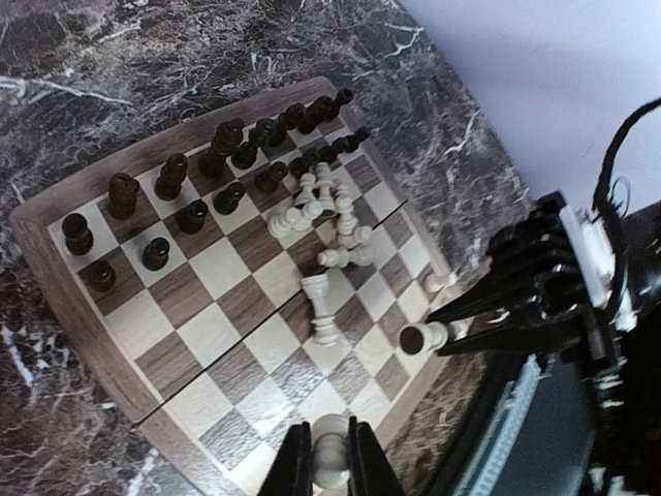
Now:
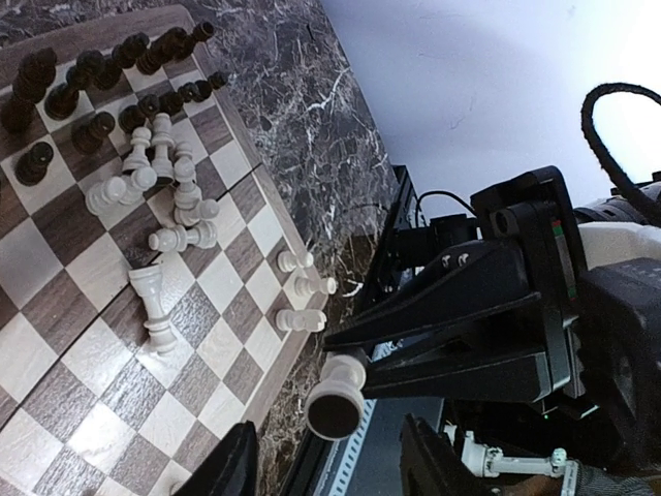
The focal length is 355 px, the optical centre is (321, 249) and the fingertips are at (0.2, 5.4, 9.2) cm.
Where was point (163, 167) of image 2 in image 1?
[327, 203]
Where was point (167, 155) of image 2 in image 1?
[329, 194]
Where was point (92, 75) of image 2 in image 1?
[268, 136]
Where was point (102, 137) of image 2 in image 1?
[278, 181]
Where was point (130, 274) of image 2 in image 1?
[302, 281]
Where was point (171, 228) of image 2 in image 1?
[335, 249]
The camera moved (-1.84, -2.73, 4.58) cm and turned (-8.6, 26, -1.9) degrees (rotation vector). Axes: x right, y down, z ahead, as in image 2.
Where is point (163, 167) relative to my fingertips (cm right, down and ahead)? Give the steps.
Same point in image 1: (327, 203)
Lens distortion: too large to triangulate
Estimated depth ≈ 17.5 cm
Right of the camera ≈ -8.5 cm
Down from the camera ≈ -4.4 cm
From the fingertips = (right, down, depth) − fingertips = (-8.5, -4.4, 17.5) − (0.2, 5.4, 9.2) = (-8.7, -9.8, 8.3) cm
Between the fingers? no
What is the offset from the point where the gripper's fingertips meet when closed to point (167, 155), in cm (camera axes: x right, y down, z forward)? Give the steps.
Same point in image 1: (329, 194)
Lens distortion: too large to triangulate
Estimated depth ≈ 18.4 cm
Right of the camera ≈ -8.7 cm
Down from the camera ≈ -5.3 cm
From the fingertips = (right, down, depth) − fingertips = (-8.7, -5.3, 18.4) − (0.2, 5.4, 9.2) = (-8.9, -10.7, 9.2) cm
Between the fingers? no
